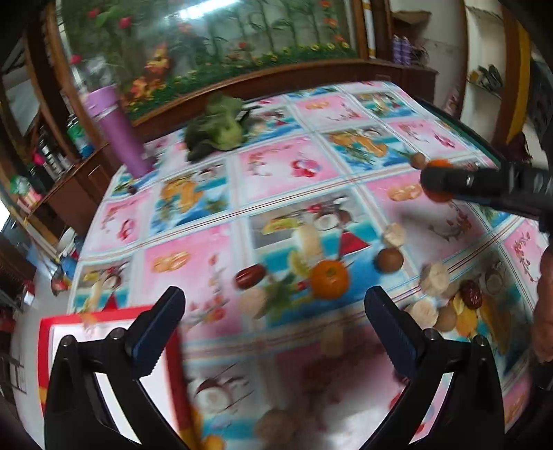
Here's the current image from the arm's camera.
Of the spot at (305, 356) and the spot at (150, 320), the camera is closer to the spot at (150, 320).
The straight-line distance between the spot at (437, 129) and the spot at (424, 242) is 0.251 meters.
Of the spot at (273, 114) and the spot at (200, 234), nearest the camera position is the spot at (200, 234).
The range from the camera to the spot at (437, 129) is 0.258 meters.
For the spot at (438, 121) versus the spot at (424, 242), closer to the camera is the spot at (424, 242).
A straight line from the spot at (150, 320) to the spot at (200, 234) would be 0.159 meters long.
